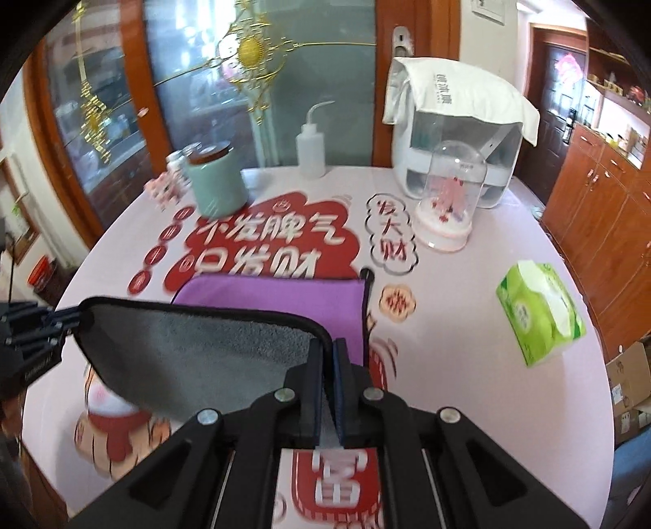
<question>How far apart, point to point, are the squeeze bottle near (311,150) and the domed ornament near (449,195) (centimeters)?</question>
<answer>About 31.5 cm, straight-line.</answer>
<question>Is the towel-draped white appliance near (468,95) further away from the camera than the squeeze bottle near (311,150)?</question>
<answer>no</answer>
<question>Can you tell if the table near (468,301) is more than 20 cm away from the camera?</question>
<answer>yes</answer>
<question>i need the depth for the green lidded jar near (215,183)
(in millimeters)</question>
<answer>Looks like 399 mm.</answer>
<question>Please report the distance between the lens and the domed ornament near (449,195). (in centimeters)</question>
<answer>It's about 33.6 cm away.</answer>
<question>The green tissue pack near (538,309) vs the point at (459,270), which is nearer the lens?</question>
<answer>It looks like the green tissue pack near (538,309) is nearer.</answer>
